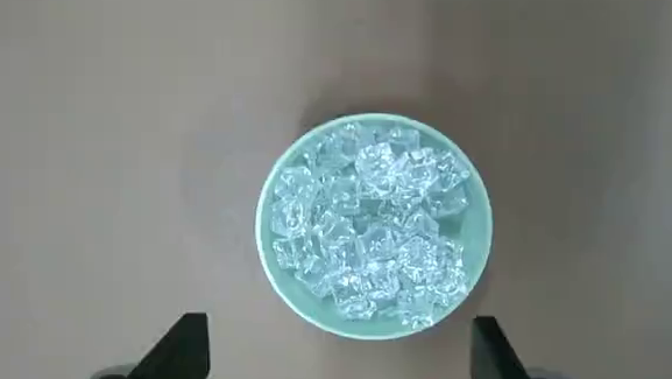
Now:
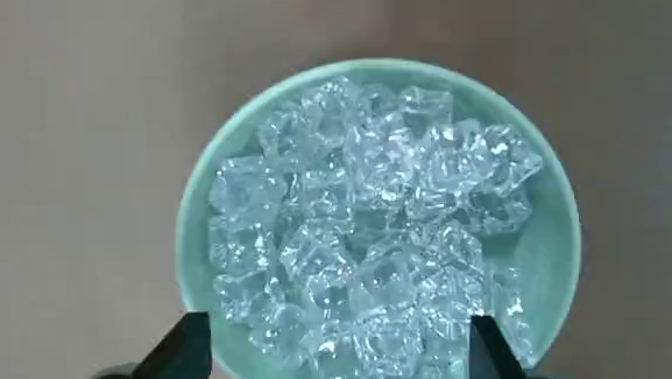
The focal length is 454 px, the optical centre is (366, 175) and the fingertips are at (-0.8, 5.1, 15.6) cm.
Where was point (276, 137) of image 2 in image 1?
[315, 155]
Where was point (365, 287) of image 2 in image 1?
[366, 248]
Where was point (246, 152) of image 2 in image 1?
[297, 163]
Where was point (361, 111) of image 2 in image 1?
[366, 141]
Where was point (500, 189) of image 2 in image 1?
[445, 190]
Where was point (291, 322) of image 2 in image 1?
[320, 267]
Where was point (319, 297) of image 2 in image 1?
[338, 252]
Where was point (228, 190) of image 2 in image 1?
[286, 186]
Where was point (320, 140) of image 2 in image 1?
[341, 157]
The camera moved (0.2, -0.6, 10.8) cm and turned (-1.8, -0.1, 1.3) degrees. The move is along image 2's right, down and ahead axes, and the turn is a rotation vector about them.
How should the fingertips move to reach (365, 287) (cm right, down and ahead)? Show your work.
Same point in image 1: (366, 248)
Lens distortion: small
Without the rotation = (366, 248) rotated by (1.8, 0.1, -1.3) degrees = (368, 233)
Disparity in y = 233 - 287 = -54 px
Pixels from centre = 233 - 175 = 58 px
Depth = (focal length * move down - pixels from centre * move ahead) / disparity = (454 * (-0.6) - 58 * 10.8) / (-54) = (-272.4 - 626.4) / (-54) = -898.8 / (-54) = 16.6 cm
Right of the camera = (x - centre x) * depth / focal length = (365 - 366) * 16.6 / 454 = 0.0 cm
Down from the camera = (y - centre y) * depth / focal length = (287 - 175) * 16.6 / 454 = 4.1 cm
From the fingertips = (right, down, depth) - fingertips = (0.0, 4.1, 16.6) - (-0.8, 5.1, 15.6) = (0.8, -1.0, 1.0) cm
If I closed now, would that point be between the fingertips? maybe
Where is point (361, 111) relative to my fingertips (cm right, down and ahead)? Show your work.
Same point in image 1: (366, 141)
Lens distortion: small
Without the rotation = (366, 141) rotated by (1.8, 0.1, -1.3) degrees = (366, 127)
Disparity in y = 127 - 111 = 16 px
Pixels from centre = 127 - 175 = -48 px
Depth = (focal length * move down - pixels from centre * move ahead) / disparity = (454 * (-0.6) - (-48) * 10.8) / 16 = (-272.4 - (-518.4)) / 16 = 246 / 16 = 15.4 cm
Right of the camera = (x - centre x) * depth / focal length = (361 - 366) * 15.4 / 454 = -0.2 cm
Down from the camera = (y - centre y) * depth / focal length = (111 - 175) * 15.4 / 454 = -2.2 cm
From the fingertips = (right, down, depth) - fingertips = (-0.2, -2.2, 15.4) - (-0.8, 5.1, 15.6) = (0.6, -7.3, -0.2) cm
If I closed now, would that point be between the fingertips? no
